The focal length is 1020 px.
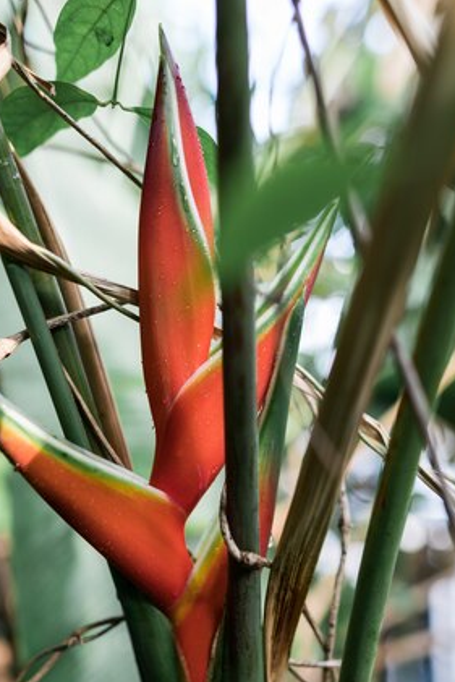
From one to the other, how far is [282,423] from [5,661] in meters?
1.04

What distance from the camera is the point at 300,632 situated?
957mm

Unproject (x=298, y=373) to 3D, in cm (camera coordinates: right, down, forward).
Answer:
(3, 1, 40)

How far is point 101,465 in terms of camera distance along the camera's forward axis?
1.01 ft

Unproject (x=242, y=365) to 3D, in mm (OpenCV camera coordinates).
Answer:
(4, 6, 265)

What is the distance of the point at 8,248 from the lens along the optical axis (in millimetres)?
314

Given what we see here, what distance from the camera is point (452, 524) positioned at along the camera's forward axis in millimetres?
240

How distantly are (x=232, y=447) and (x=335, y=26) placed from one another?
0.91 m

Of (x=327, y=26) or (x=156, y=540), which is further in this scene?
(x=327, y=26)

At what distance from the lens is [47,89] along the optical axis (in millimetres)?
397

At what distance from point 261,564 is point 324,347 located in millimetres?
438

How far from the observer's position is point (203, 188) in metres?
0.36

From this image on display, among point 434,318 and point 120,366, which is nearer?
point 434,318

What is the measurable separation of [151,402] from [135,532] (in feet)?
0.17

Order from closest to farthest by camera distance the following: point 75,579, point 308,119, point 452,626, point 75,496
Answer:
point 75,496 → point 75,579 → point 308,119 → point 452,626

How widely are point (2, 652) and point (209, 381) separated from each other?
40.6 inches

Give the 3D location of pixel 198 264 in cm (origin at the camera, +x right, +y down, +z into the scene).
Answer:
(-1, -3, 34)

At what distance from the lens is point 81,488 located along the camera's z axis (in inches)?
12.0

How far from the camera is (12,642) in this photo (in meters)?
1.14

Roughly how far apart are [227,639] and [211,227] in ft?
0.46

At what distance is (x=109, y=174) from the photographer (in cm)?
96

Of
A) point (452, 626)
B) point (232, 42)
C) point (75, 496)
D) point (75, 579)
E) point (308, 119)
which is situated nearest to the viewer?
point (232, 42)
